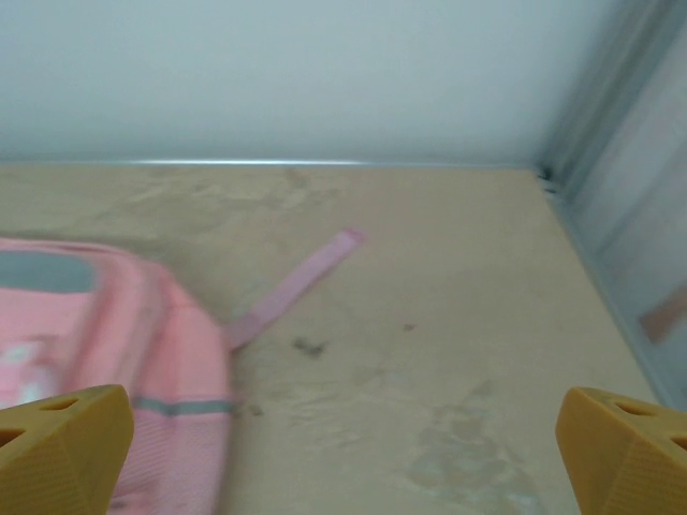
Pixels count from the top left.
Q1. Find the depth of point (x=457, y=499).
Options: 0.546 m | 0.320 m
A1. 0.320 m

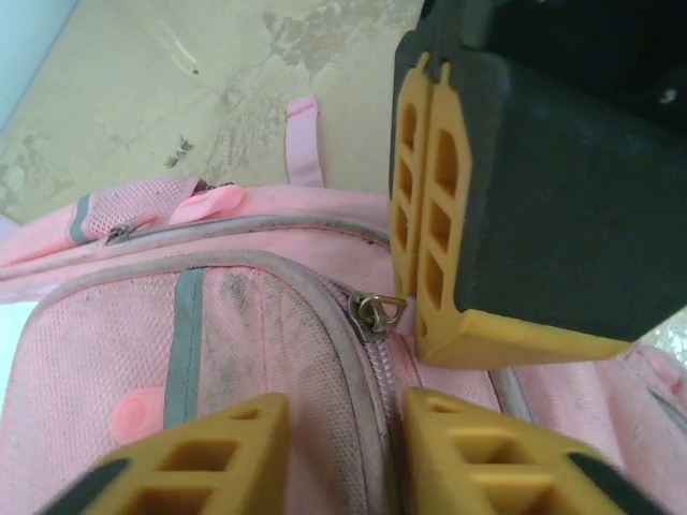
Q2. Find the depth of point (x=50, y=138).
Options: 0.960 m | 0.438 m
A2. 0.438 m

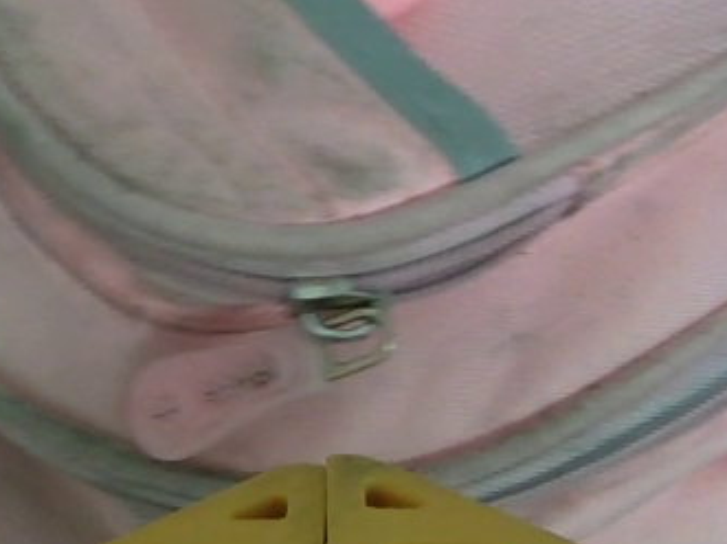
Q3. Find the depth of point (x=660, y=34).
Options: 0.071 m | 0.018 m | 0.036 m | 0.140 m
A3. 0.140 m

